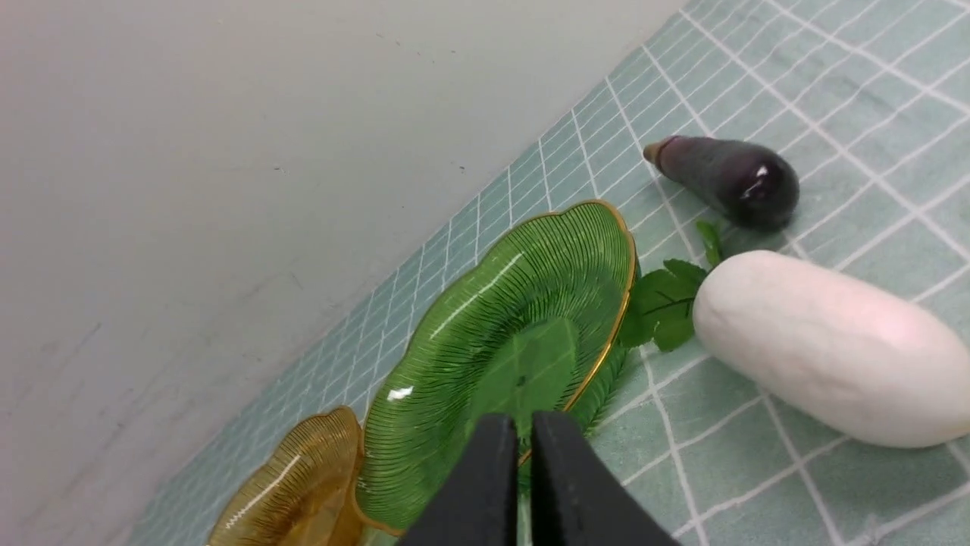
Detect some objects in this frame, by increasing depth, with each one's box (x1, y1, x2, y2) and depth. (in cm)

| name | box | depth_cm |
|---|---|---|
| white oval object | [693, 250, 970, 447] | 22.7 |
| dark purple eggplant | [643, 136, 799, 231] | 35.3 |
| green leaf | [618, 300, 652, 348] | 37.6 |
| green leaf | [654, 317, 694, 353] | 37.8 |
| green leaf | [631, 269, 697, 309] | 38.0 |
| green leaf | [664, 259, 708, 288] | 38.9 |
| green leaf | [696, 221, 723, 269] | 41.3 |
| green leaf | [465, 317, 579, 437] | 47.2 |
| green oval plate | [353, 201, 638, 535] | 51.2 |
| brown plate | [207, 406, 363, 546] | 60.2 |

